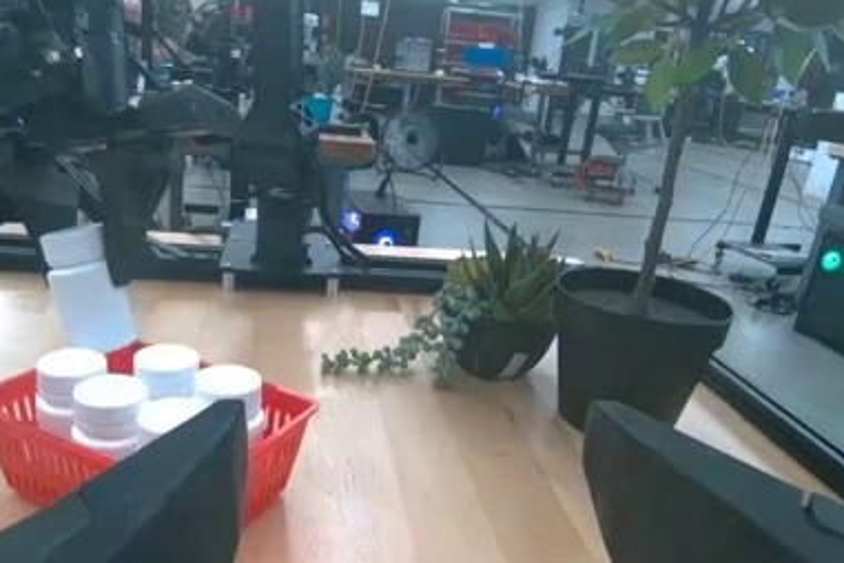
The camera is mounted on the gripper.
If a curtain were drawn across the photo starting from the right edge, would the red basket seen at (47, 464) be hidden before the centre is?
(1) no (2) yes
(1)
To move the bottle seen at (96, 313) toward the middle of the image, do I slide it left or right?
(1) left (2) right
(2)
